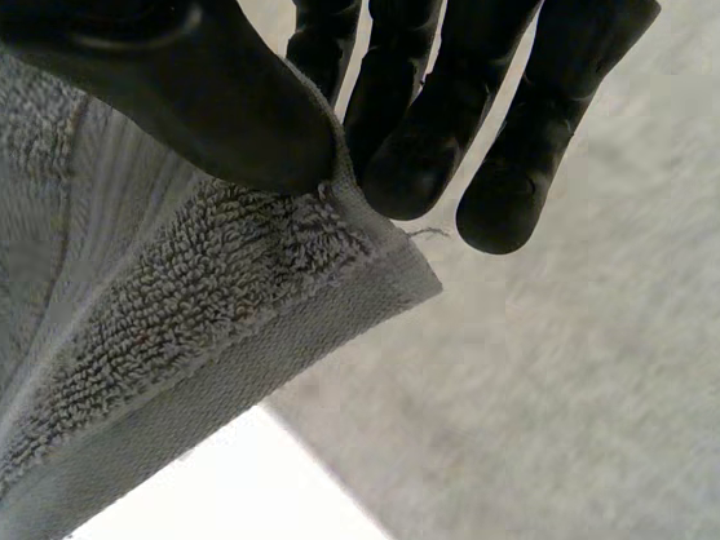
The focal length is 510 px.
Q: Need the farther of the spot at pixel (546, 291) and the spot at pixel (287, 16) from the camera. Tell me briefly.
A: The spot at pixel (287, 16) is deeper.
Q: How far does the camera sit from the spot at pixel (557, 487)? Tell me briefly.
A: About 0.646 m.
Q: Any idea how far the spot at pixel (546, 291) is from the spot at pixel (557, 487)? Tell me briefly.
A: About 0.244 m apart.
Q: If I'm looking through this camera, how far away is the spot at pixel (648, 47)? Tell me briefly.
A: Maybe 0.618 m.
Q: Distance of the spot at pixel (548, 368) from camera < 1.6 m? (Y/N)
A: Y
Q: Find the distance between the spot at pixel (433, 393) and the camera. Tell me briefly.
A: It's roughly 0.690 m from the lens.
